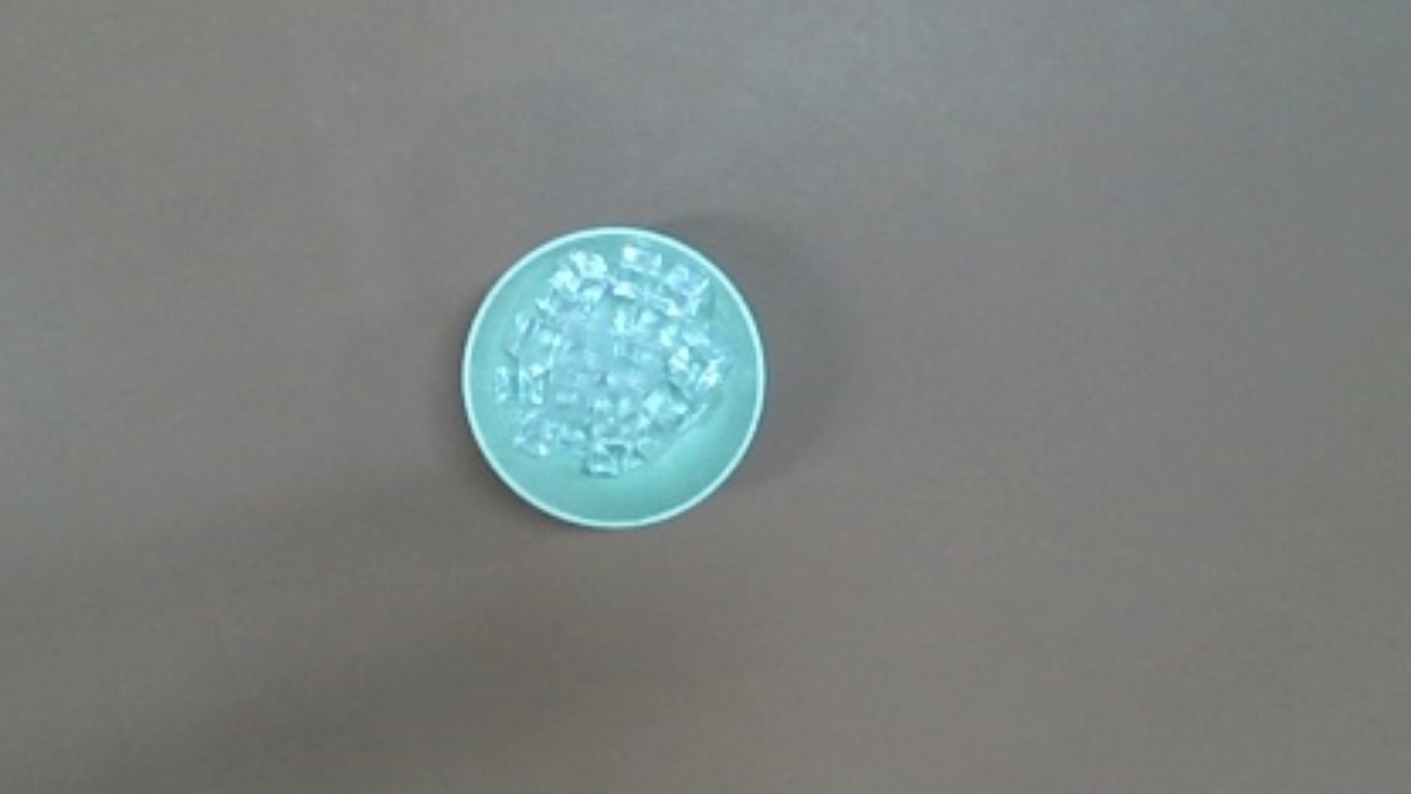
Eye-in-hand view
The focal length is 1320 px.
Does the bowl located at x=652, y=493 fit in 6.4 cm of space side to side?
no
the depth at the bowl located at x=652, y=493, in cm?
60.8 cm
